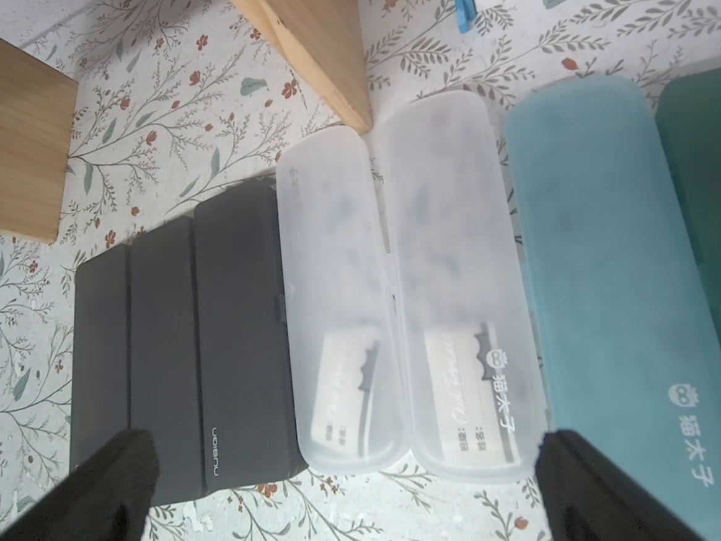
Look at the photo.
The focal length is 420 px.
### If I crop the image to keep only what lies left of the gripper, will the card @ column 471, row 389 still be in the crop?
no

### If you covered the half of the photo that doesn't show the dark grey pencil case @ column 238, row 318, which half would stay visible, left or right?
left

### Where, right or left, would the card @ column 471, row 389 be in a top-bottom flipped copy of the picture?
right

